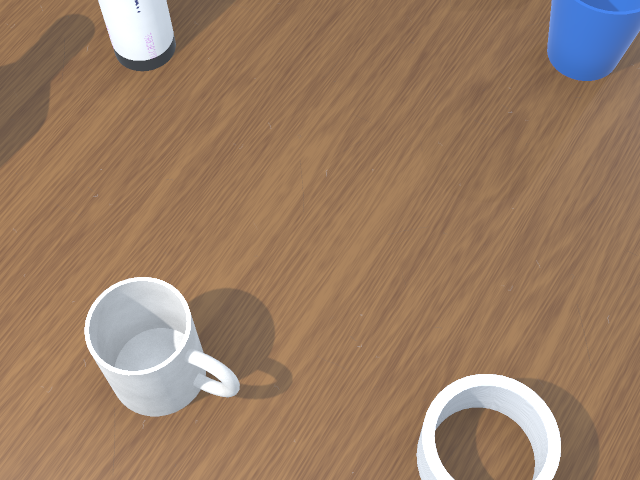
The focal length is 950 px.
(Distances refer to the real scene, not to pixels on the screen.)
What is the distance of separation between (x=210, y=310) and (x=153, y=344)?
0.051 m

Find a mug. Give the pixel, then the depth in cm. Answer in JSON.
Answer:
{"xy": [146, 339], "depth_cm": 72.4}

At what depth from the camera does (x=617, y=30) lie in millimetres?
764

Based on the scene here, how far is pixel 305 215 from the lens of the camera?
2.553 ft

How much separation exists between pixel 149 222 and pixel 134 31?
16.5cm

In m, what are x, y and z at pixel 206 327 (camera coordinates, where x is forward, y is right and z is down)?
(0.732, -0.087, 0.067)

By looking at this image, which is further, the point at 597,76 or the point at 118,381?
the point at 597,76

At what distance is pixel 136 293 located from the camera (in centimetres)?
67.1

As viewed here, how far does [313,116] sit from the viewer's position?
0.825 metres

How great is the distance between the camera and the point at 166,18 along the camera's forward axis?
81.9cm

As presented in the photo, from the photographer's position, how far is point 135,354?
71.8 cm

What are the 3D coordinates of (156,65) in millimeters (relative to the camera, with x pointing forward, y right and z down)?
(848, -146, -155)

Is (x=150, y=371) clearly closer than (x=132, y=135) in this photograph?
Yes

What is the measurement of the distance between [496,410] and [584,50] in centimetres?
31.4

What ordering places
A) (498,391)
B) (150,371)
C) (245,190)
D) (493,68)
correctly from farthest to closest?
(493,68) → (245,190) → (498,391) → (150,371)

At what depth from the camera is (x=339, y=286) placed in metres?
0.747

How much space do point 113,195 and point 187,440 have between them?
0.724 feet

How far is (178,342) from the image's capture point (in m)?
0.722
